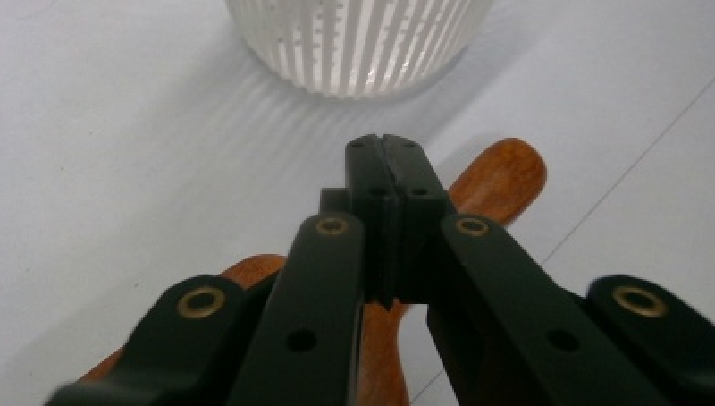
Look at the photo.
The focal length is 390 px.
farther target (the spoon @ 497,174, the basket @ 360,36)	the spoon
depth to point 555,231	7.0 in
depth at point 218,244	6.2 in
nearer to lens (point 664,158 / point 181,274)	point 181,274
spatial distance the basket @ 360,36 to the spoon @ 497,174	3.0 in
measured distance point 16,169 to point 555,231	9.0 in
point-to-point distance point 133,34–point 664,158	10.2 in
